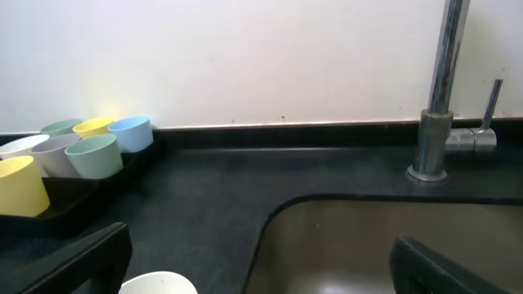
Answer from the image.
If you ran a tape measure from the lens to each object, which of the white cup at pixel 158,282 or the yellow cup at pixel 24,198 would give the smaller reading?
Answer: The white cup
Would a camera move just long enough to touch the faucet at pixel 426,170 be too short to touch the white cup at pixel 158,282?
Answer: No
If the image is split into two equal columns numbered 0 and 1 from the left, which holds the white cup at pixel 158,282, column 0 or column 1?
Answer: Column 0
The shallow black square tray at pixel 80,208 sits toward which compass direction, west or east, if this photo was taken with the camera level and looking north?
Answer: West
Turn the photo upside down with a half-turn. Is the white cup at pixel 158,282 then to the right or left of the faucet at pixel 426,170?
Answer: Right
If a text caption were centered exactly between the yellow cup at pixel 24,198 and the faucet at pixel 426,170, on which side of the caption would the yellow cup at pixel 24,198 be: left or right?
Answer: Left
